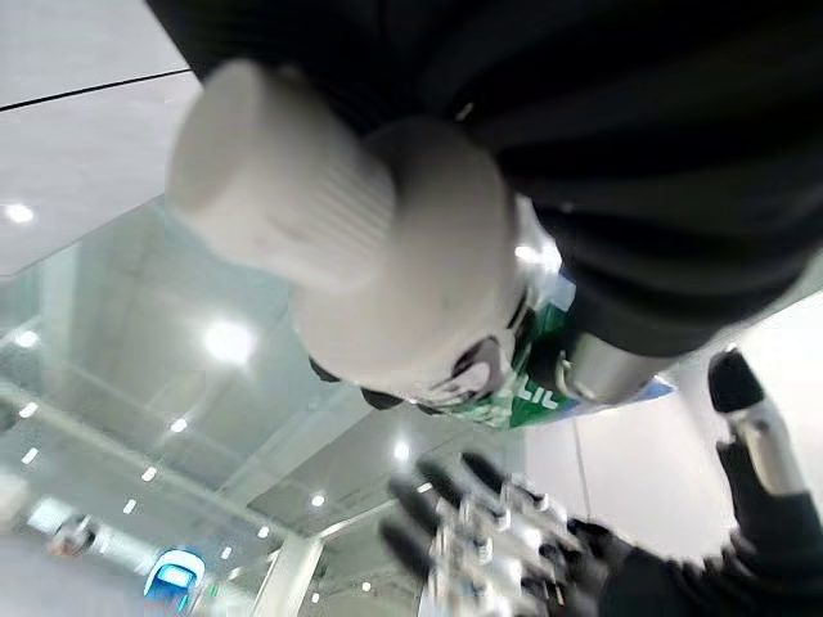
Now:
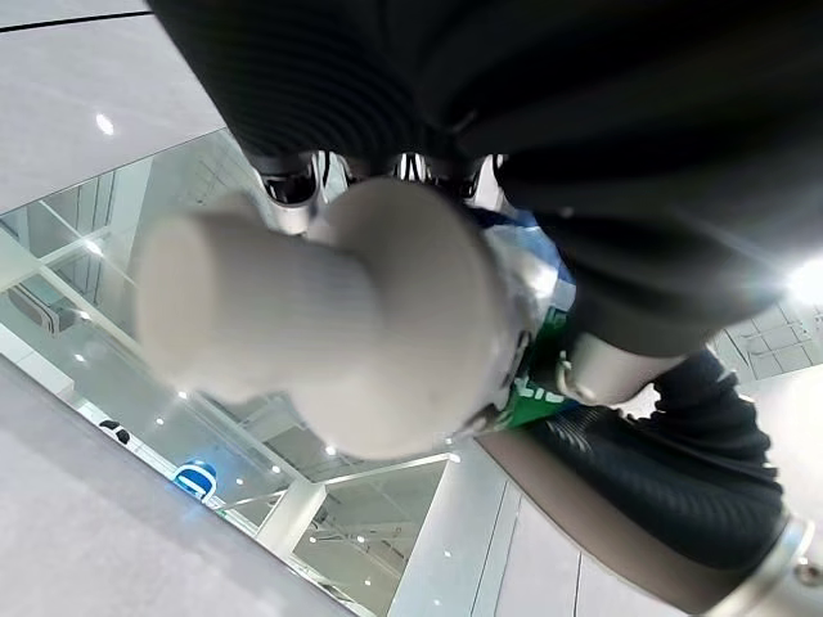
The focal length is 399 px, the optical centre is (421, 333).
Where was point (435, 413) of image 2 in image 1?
moved
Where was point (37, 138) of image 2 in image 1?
out of view
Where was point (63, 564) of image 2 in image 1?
out of view
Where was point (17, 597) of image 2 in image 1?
out of view
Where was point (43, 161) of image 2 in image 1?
out of view
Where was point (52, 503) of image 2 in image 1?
out of view
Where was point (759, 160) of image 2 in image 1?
on the gripper
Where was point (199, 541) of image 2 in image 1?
out of view
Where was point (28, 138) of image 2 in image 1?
out of view
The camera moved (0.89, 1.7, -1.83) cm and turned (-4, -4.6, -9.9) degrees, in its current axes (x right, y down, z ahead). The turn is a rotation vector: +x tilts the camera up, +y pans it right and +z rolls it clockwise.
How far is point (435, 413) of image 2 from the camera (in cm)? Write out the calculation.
Same point in image 1: it moved, so can't triangulate
Depth by eye ≈ 7.3 cm
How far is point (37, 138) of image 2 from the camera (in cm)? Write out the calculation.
Same point in image 1: out of view, so can't triangulate
Depth by eye ≈ 43.5 cm
